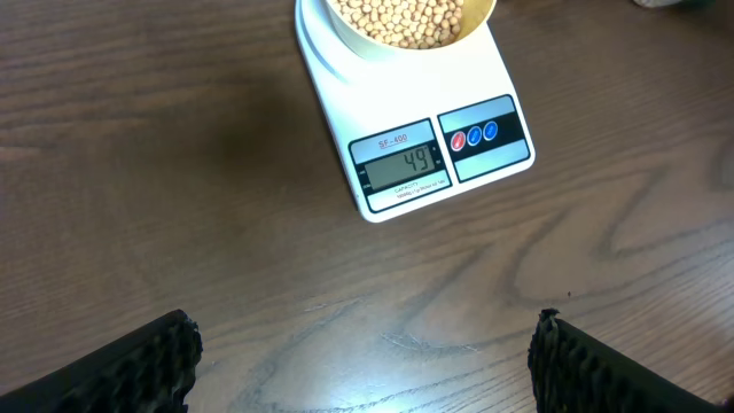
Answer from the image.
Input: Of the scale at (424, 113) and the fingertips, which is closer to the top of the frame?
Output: The scale at (424, 113) is nearer the top of the frame than the fingertips.
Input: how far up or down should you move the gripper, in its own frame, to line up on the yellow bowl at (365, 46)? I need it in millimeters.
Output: It's 60 millimeters up.
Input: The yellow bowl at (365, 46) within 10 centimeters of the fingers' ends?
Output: no
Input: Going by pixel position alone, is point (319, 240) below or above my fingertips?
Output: Point (319, 240) appears above the fingertips in the picture.
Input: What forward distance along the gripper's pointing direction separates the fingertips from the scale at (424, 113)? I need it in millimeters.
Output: About 215 millimeters, forward only.
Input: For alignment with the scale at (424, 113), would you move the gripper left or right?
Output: Going by the photo, right.
